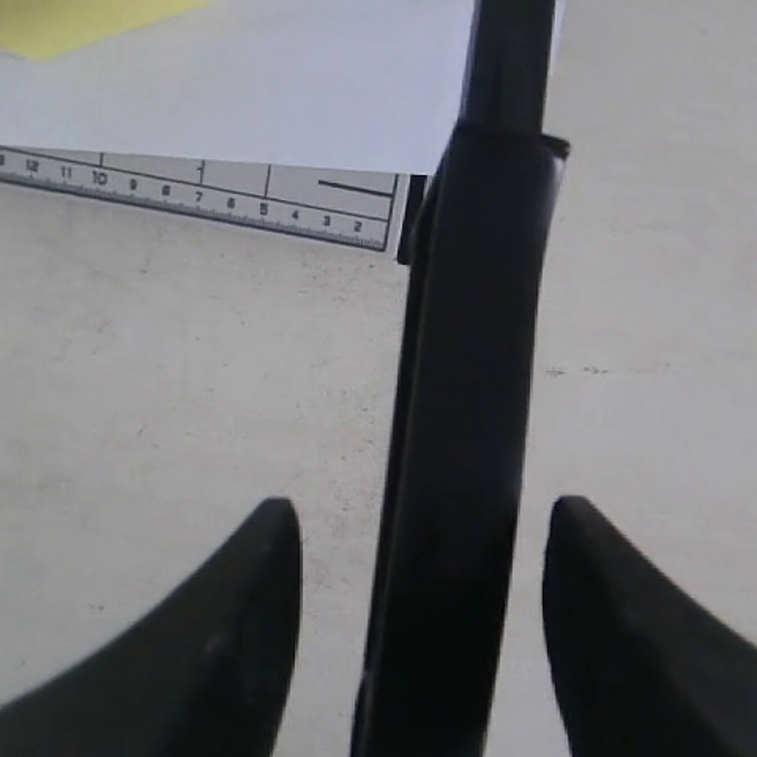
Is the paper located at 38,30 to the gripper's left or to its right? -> Confirmed: left.
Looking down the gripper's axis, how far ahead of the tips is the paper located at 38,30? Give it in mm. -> The paper located at 38,30 is 128 mm ahead.
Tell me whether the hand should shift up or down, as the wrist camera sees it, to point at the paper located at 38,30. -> Shift up.
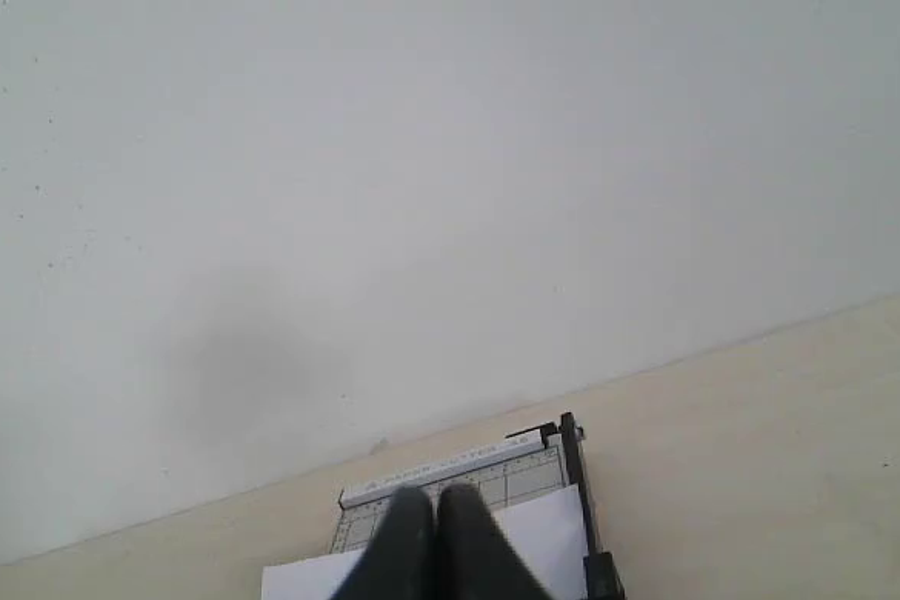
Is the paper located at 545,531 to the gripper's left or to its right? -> Confirmed: right.
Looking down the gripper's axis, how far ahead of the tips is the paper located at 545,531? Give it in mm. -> The paper located at 545,531 is 287 mm ahead.
